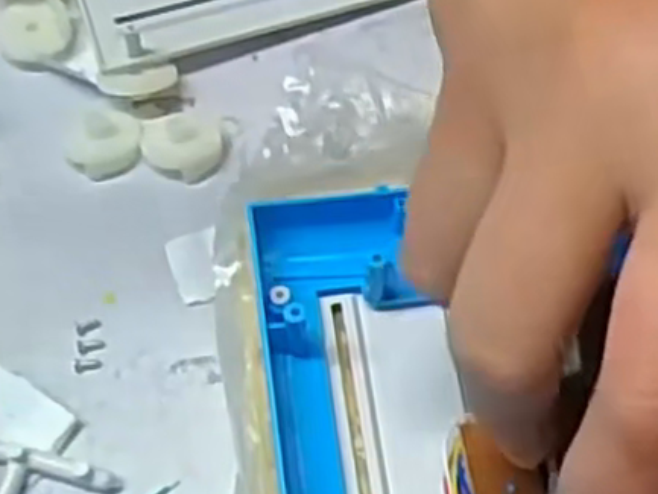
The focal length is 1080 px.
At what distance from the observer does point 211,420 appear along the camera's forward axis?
0.896ft

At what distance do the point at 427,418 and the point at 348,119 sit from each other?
0.094 metres

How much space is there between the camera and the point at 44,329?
0.286m

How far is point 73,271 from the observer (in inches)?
11.63

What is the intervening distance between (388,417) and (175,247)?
0.086 m

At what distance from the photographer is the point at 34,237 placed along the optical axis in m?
0.302

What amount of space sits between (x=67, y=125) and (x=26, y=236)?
1.47 inches

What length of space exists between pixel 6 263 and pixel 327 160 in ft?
0.302

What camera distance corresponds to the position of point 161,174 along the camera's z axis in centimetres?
31.2

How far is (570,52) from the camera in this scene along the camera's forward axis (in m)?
0.163

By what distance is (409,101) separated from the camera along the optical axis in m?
0.306

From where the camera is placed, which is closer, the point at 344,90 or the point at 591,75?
the point at 591,75

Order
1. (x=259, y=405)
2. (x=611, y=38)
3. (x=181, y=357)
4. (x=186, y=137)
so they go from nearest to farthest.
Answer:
(x=611, y=38) < (x=259, y=405) < (x=181, y=357) < (x=186, y=137)

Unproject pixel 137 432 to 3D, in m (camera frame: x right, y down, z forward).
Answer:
(-0.048, 0.047, 0.272)

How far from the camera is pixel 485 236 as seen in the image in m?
0.170

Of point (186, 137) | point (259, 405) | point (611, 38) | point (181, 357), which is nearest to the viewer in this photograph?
point (611, 38)

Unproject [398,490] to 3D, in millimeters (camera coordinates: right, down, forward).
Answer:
(15, 54, 236)

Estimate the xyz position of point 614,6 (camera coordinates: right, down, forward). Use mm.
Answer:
(43, -36, 162)

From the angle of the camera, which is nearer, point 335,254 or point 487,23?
point 487,23

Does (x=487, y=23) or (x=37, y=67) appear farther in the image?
(x=37, y=67)

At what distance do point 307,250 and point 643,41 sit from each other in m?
0.115

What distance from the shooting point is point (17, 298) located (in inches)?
11.45

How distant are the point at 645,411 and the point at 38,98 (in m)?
0.229
